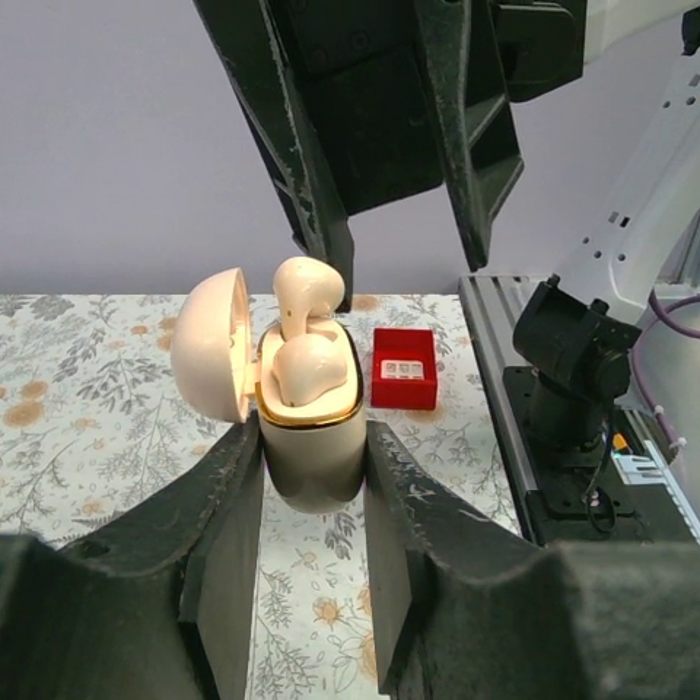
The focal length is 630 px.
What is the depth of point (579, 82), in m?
0.702
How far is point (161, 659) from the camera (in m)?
0.057
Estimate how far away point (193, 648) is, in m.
0.064
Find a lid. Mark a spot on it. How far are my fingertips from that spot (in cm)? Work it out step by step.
Where the fingertips would meet: pixel (311, 435), depth ≈ 14.9 cm
Lid: pixel (212, 368), depth ≈ 11.8 cm
Forward = object depth − fingertip depth = 11.8 − 14.9 = -3.1 cm
Right of the fingertips ≈ -1.8 cm
Down from the fingertips ≈ -1.7 cm
Straight-line distance = √(forward² + right² + down²) = √((-3.1)² + (-1.8)² + (-1.7)²) = 4.0 cm
